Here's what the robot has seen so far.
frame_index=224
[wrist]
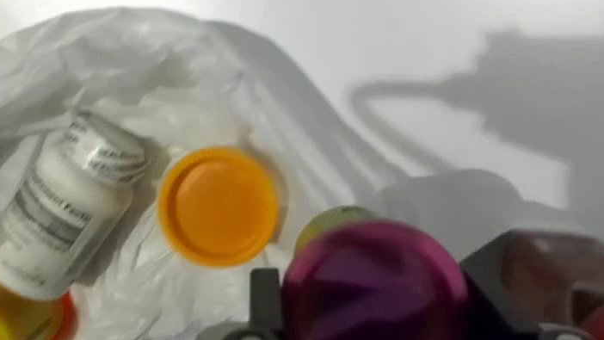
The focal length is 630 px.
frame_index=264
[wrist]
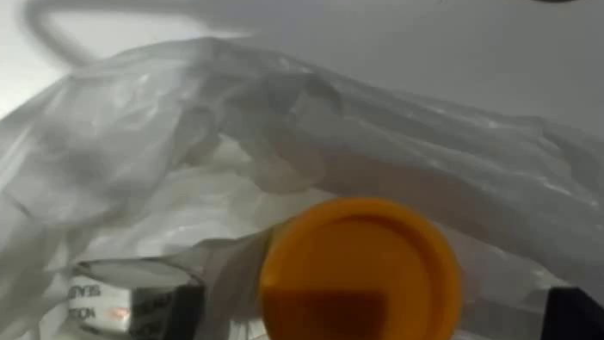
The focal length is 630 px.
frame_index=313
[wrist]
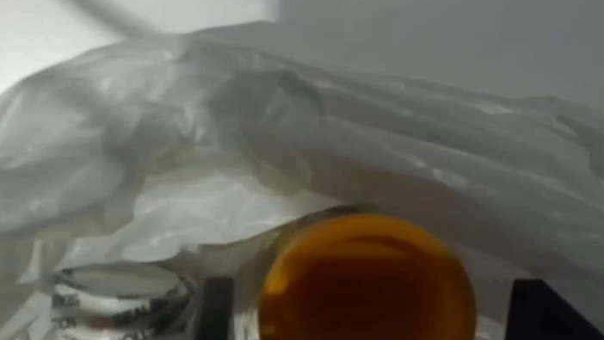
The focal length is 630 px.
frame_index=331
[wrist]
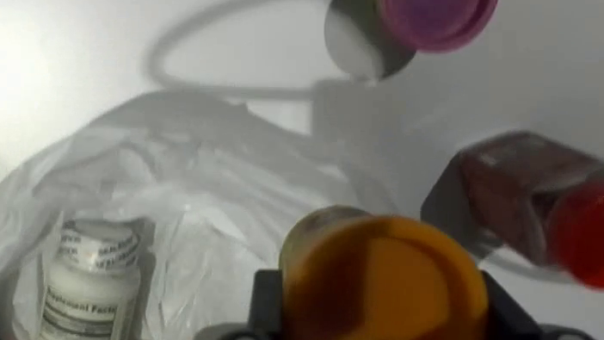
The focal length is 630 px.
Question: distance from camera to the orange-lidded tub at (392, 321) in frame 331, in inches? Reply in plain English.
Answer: In camera coordinates, the orange-lidded tub at (392, 321) in frame 331 has a depth of 5.7 inches.

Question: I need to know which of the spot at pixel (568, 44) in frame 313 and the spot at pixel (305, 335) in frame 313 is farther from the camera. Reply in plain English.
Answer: For the spot at pixel (568, 44) in frame 313 versus the spot at pixel (305, 335) in frame 313, the deeper object is the spot at pixel (568, 44) in frame 313.

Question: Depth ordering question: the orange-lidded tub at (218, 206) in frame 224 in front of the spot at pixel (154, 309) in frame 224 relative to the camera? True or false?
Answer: true

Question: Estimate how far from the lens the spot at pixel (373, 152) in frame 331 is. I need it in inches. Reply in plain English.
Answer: The distance between the lens and the spot at pixel (373, 152) in frame 331 is 13.8 inches.

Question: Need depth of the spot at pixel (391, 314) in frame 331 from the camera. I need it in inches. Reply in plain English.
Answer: The camera depth at the spot at pixel (391, 314) in frame 331 is 5.7 inches.

